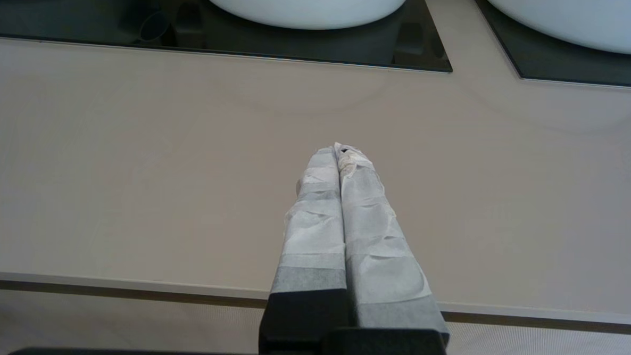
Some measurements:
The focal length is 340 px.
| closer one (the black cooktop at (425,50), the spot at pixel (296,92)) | the spot at pixel (296,92) |
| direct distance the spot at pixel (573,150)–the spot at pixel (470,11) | 271 mm |
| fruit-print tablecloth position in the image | not in view |
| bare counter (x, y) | (127,156) |
